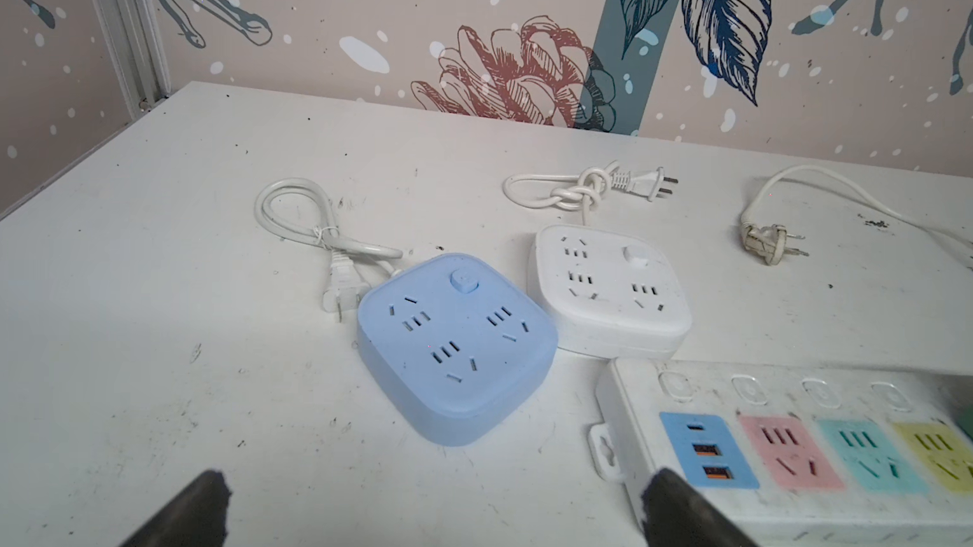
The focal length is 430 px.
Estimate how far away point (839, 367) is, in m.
0.291
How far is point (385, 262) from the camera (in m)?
0.327
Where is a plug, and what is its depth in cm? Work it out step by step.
Pixel: (349, 287)
Opposite edges: (323, 307), (355, 266)
Size in the image = √((355 − 323)² + (307 − 266)²) = 52 px
Real size ≈ 3.3 cm
Depth = focal length × real size ÷ size in the image = 430 × 3.3 ÷ 52 = 27.3 cm
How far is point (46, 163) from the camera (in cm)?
43.3
